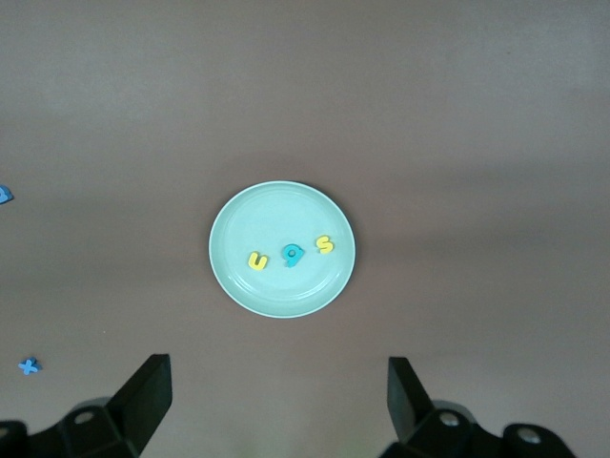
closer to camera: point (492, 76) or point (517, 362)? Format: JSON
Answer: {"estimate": "point (492, 76)"}
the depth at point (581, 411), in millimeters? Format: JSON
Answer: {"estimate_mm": 604}
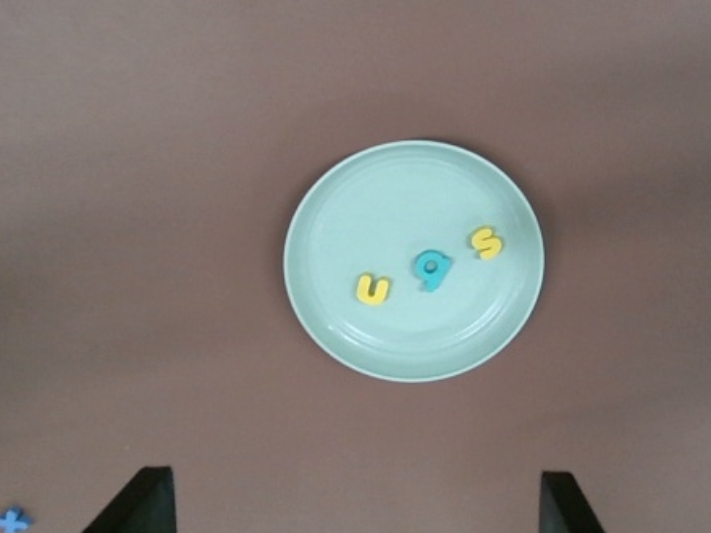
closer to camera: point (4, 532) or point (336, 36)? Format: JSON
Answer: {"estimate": "point (336, 36)"}
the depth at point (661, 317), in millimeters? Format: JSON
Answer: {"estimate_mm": 505}
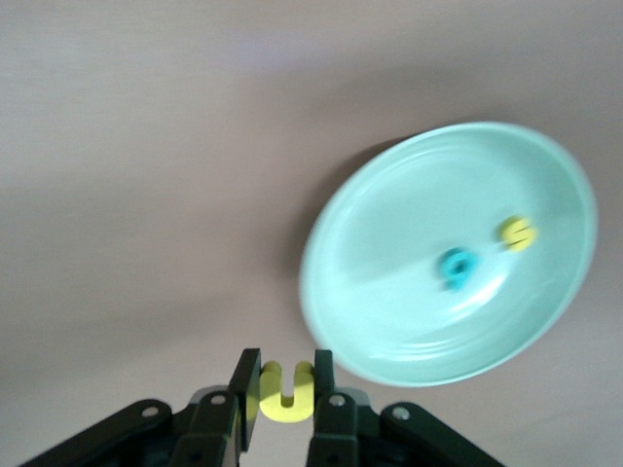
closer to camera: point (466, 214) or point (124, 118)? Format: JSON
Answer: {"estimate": "point (124, 118)"}
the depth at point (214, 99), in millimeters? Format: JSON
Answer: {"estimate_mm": 213}
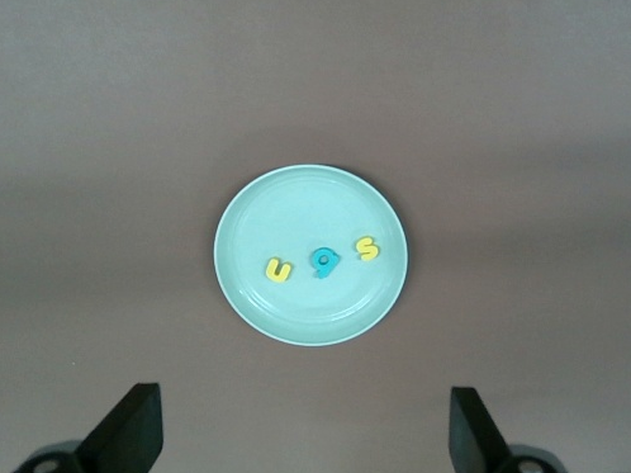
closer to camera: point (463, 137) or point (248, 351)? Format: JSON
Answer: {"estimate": "point (463, 137)"}
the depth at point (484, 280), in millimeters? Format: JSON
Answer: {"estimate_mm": 527}
